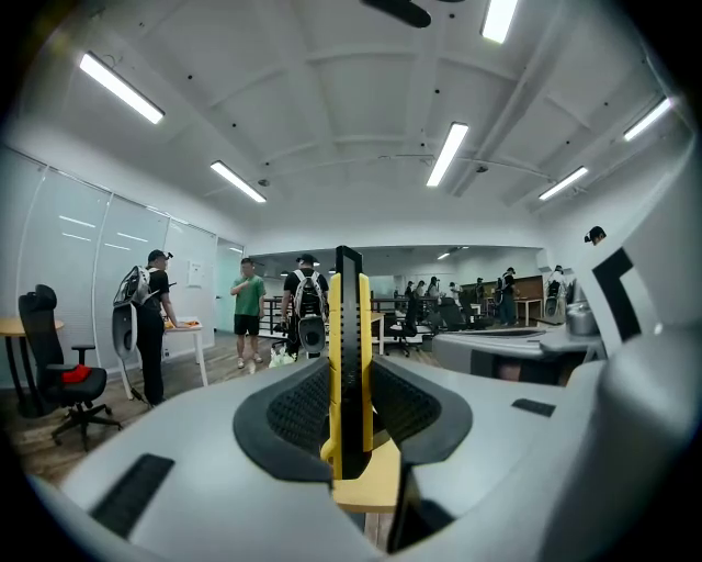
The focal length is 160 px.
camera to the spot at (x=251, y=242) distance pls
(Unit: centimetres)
~399.5 centimetres
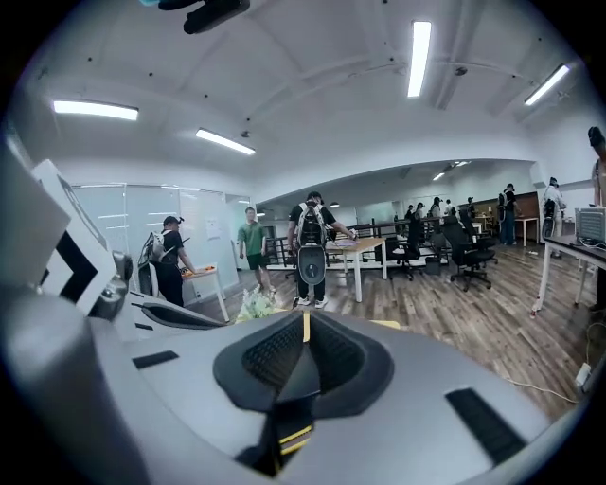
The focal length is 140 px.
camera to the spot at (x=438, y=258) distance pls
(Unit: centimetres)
~207.5 centimetres
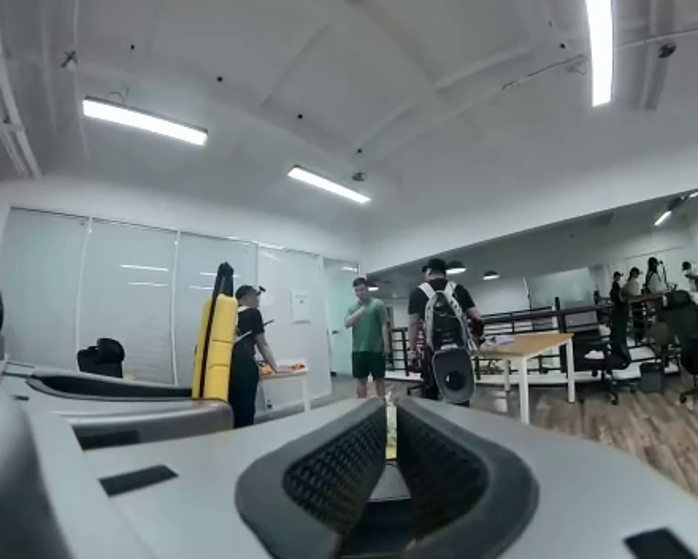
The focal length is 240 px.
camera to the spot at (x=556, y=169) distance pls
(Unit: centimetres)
~232.0 centimetres
